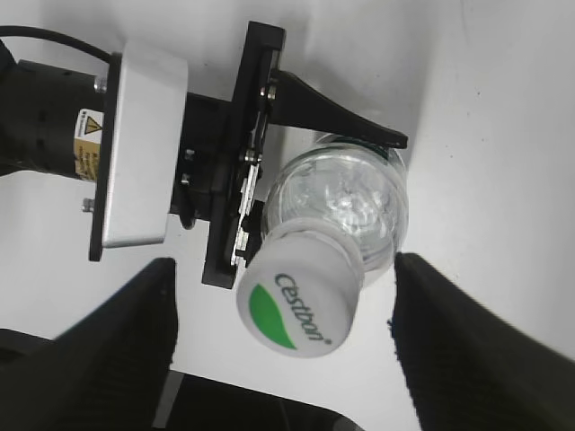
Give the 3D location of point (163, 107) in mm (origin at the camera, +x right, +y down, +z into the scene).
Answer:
(-40, -29, 141)

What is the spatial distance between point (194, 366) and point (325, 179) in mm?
272

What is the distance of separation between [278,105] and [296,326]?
12.5 cm

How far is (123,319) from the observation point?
0.086 metres

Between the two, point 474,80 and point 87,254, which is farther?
point 87,254

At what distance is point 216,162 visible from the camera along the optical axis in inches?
7.78

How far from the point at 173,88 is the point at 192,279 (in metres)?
0.224

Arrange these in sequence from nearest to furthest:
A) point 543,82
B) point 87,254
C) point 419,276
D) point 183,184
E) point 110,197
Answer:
point 419,276 → point 110,197 → point 183,184 → point 543,82 → point 87,254

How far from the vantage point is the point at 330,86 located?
0.270 meters

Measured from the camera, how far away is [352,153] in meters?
0.166

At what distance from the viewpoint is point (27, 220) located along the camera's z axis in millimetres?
363

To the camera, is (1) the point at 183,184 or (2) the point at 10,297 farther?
(2) the point at 10,297

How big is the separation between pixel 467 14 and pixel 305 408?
335 millimetres

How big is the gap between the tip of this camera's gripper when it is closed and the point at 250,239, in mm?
114

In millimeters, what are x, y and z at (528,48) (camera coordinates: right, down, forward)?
(127, -80, 237)

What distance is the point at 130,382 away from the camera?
0.288ft

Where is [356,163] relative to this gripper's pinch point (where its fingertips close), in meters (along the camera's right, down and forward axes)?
(0.026, -0.038, 0.041)

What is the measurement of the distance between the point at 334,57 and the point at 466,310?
0.676 ft

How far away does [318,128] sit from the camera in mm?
211

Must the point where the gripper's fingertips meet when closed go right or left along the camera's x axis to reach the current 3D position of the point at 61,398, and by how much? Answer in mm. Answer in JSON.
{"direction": "left", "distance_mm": 31}

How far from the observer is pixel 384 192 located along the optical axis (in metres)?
0.161

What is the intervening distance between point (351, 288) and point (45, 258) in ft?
1.126

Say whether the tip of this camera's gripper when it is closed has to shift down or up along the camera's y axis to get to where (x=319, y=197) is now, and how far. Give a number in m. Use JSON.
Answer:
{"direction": "up", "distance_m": 0.026}

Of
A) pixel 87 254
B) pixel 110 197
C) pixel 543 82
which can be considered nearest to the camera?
pixel 110 197

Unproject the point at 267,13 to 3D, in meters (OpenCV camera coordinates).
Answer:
(-0.014, -0.112, 0.268)

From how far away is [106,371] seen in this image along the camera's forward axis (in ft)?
0.250

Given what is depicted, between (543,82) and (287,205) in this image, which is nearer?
(287,205)
